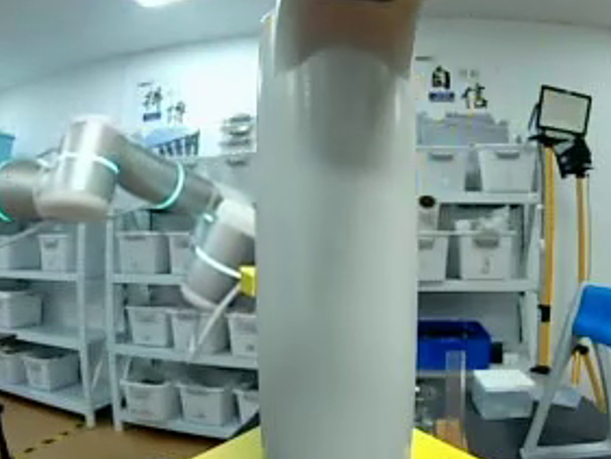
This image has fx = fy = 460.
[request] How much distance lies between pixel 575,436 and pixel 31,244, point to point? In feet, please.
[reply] 11.2ft
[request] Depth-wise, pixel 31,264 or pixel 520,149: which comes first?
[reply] pixel 520,149
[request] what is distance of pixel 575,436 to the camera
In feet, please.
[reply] 2.0ft
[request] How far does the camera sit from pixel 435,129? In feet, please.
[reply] 8.7ft
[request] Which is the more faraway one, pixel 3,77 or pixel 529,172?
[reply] pixel 3,77
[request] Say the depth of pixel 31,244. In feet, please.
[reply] 9.7ft
